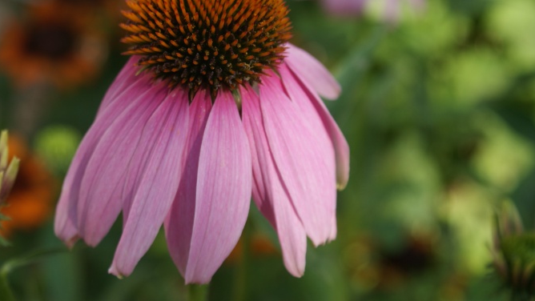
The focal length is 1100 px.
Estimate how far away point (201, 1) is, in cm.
24.8
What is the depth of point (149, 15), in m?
0.254
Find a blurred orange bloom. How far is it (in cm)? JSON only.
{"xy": [51, 46], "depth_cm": 58.2}
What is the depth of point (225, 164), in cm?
22.6
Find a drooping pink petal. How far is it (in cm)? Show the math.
Pixel: (219, 190)
Endpoints: (207, 282), (231, 94)
Apparent size = √((231 − 207)² + (282 − 94)²) = 190 px
True size ≈ 3.8 cm
Depth = focal length × true size / apparent size = 1100 × 3.8 / 190 = 22.0 cm
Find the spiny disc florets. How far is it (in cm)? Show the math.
Pixel: (207, 22)
Endpoints: (123, 13), (288, 29)
Apparent size = √((288 − 123)² + (29 − 13)²) = 166 px
True size ≈ 3.8 cm
Depth = focal length × true size / apparent size = 1100 × 3.8 / 166 = 25.2 cm
